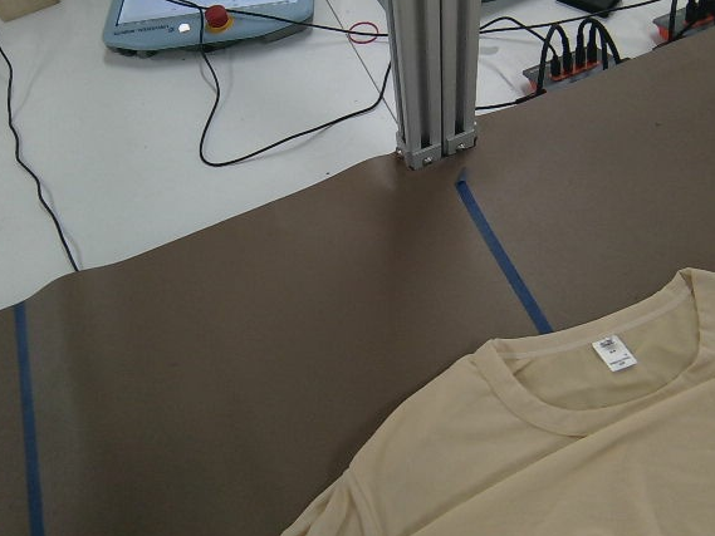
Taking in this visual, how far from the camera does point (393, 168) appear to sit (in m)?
0.525

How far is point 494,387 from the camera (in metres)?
0.420

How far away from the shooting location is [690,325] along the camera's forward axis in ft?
1.384

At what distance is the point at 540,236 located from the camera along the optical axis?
0.474 meters

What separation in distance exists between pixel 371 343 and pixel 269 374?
0.082 meters

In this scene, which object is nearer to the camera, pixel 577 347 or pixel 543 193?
pixel 577 347

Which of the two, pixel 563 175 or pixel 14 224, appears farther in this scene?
pixel 14 224

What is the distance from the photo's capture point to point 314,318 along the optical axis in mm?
470

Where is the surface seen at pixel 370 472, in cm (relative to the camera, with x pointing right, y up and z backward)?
(0.9, -14.2, -40.6)

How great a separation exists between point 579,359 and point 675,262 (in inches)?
4.44

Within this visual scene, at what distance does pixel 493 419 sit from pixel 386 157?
0.821 feet

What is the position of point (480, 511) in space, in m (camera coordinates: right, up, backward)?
(0.081, -0.161, -0.384)

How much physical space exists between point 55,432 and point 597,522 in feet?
1.305

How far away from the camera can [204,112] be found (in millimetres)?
744

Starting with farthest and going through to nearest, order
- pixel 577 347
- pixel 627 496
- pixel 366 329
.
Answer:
pixel 366 329 → pixel 577 347 → pixel 627 496

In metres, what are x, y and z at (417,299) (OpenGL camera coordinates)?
(0.048, -0.025, -0.464)

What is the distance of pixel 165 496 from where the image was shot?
1.380 ft

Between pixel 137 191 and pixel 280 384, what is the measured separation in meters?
0.371

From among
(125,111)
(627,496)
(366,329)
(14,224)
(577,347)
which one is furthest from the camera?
(125,111)

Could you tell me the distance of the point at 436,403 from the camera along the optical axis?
1.380 ft

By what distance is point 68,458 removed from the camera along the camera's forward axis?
444 mm

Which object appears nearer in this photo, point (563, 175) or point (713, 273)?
point (713, 273)

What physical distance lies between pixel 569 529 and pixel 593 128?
336mm
